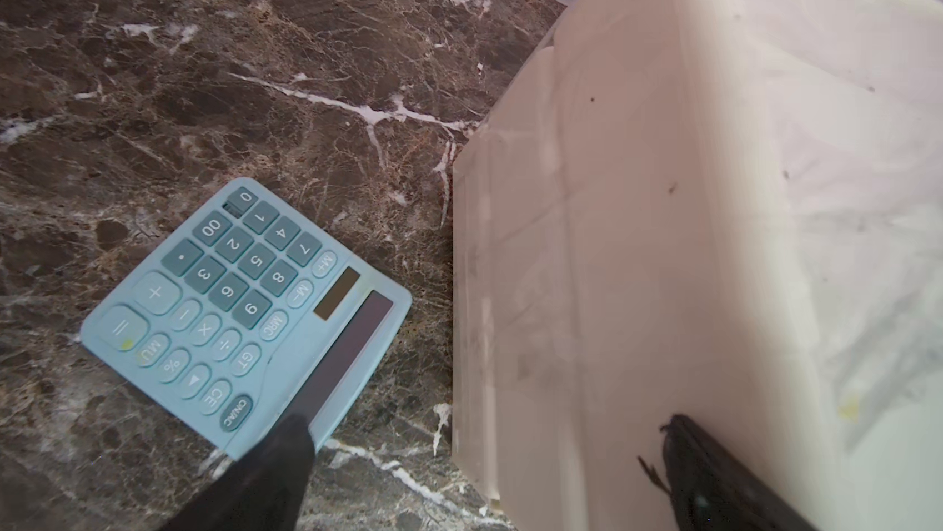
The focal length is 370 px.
which way to nudge the arm for the blue calculator seen at (249, 326), left or right
Tell me briefly. left
What's the approach distance from the fingertips to the blue calculator seen at (249, 326)? Tell me briefly. 101 mm.
